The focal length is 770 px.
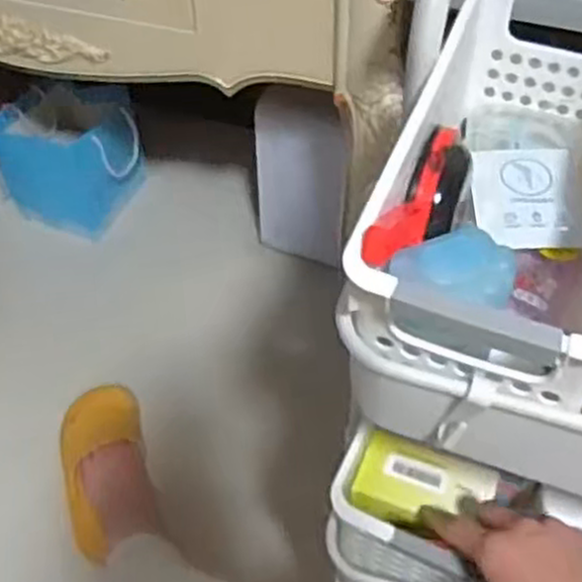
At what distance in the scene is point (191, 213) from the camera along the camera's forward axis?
4.590 feet

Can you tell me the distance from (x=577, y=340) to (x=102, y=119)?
1.126 metres

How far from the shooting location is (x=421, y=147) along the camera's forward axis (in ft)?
1.334

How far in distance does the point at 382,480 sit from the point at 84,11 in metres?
0.630

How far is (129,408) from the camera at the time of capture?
1.134 m

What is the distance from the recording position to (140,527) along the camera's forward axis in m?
1.069

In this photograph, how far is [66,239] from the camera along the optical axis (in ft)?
4.587

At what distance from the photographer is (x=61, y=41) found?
933 millimetres

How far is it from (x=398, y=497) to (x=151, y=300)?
0.829 metres

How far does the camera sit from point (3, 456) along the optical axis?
1171mm

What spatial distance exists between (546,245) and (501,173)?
63mm

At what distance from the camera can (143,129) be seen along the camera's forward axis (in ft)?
4.574

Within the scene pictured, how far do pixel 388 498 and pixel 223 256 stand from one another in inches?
32.78

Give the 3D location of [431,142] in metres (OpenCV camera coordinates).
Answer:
(0.078, -0.083, 0.418)

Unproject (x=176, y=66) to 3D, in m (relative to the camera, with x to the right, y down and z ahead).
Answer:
(-0.134, -0.265, 0.897)

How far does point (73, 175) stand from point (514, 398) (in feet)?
3.618

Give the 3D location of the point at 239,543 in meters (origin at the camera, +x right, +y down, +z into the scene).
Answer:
(-0.065, 0.329, 1.088)

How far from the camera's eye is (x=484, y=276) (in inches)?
15.00
